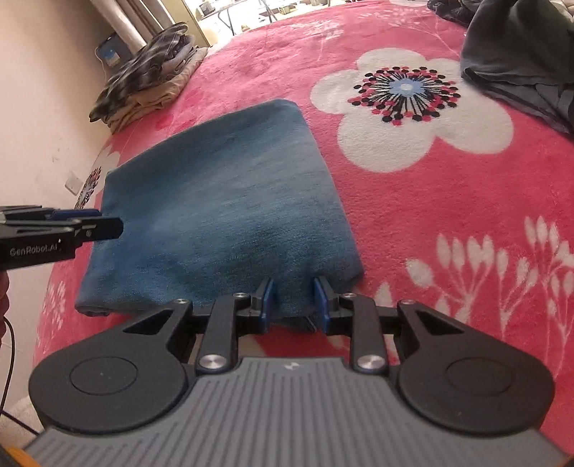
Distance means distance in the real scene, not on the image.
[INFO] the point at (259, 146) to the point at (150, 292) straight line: 15.5 centimetres
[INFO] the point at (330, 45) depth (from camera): 39.2 centimetres
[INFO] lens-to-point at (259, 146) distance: 23.7 centimetres
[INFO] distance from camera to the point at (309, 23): 48.1 centimetres
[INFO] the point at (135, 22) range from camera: 99.0 centimetres
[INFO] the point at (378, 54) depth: 33.2 centimetres
